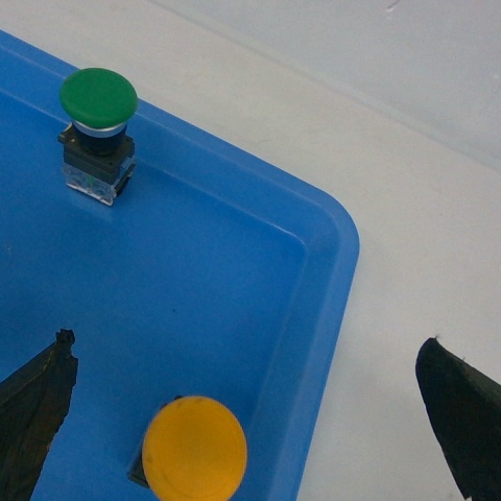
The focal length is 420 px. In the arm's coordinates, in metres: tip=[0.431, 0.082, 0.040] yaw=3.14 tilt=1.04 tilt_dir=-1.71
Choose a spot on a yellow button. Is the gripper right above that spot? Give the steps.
Yellow button: pixel (193, 450)
Spot straight below the gripper: (196, 403)
Offset right in the picture ~ 0.000 m
Offset up in the picture ~ -0.016 m
Picture right, in the arm's axes = (cos(yaw), sin(yaw)) = (cos(3.14), sin(3.14)) = (-1.000, 0.002)
Picture up, in the arm's axes = (-sin(yaw), cos(yaw)) = (-0.002, -1.000)
Move = offset right * picture right + offset up * picture up = 0.000 * (-1.000, 0.002) + (-0.016) * (-0.002, -1.000) = (0.000, 0.016) m
Target = tip + move = (0.431, 0.082) + (0.000, 0.016) = (0.431, 0.098) m
Length of the move = sqrt(0.000**2 + 0.016**2) = 0.016 m
Lined up (within 0.02 m)? 0.016 < 0.02, so yes
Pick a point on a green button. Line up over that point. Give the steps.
Green button: pixel (98, 98)
Spot straight below the gripper: (196, 403)
Offset right in the picture ~ -0.055 m
Offset up in the picture ~ 0.141 m
Picture right, in the arm's axes = (cos(yaw), sin(yaw)) = (cos(3.14), sin(3.14)) = (-1.000, 0.002)
Picture up, in the arm's axes = (-sin(yaw), cos(yaw)) = (-0.002, -1.000)
Move = offset right * picture right + offset up * picture up = -0.055 * (-1.000, 0.002) + 0.141 * (-0.002, -1.000) = (0.055, -0.141) m
Target = tip + move = (0.431, 0.082) + (0.055, -0.141) = (0.486, -0.059) m
Length of the move = sqrt(0.055**2 + (-0.141)**2) = 0.151 m
Lined up already (within 0.02 m)? 0.151 >= 0.02, so no
